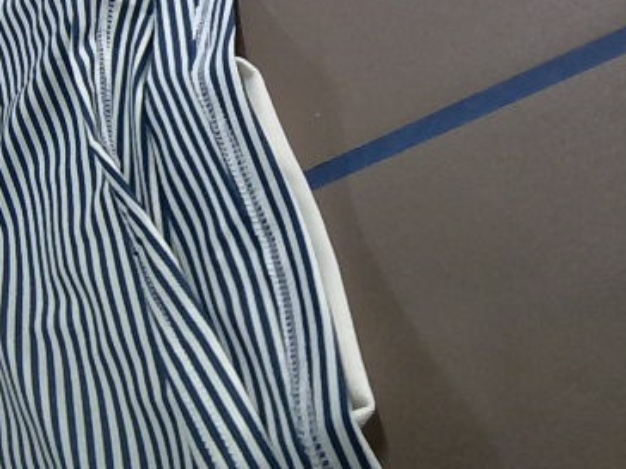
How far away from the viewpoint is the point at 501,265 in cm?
27.5

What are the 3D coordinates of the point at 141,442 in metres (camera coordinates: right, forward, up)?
(-0.066, 0.306, -0.080)

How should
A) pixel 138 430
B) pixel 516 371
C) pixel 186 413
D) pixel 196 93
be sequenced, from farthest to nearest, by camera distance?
pixel 196 93, pixel 138 430, pixel 186 413, pixel 516 371

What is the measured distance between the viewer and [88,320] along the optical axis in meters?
0.333

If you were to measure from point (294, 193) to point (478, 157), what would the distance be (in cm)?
7.3

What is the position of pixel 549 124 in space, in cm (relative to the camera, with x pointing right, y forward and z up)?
(8.4, 28.4, 3.9)

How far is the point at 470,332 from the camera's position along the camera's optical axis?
0.890 feet

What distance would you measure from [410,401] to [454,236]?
0.061 meters

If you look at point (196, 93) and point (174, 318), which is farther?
point (196, 93)

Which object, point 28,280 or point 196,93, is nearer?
point 196,93

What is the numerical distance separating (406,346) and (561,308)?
0.178 feet

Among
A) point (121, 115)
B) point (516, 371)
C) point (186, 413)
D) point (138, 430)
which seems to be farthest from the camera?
point (121, 115)

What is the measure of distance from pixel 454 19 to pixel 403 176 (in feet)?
0.222

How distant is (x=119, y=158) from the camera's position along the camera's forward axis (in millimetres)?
348

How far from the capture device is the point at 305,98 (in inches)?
13.21

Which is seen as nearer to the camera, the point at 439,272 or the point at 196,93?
the point at 439,272

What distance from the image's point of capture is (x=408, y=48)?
32.1 cm

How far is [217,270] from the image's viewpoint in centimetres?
31.1

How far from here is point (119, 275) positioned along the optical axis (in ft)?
1.082

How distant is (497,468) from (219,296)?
120mm

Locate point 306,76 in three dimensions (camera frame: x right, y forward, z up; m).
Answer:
(-0.003, 0.339, 0.067)

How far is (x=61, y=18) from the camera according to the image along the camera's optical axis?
0.395 metres

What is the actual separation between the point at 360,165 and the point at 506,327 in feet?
0.286
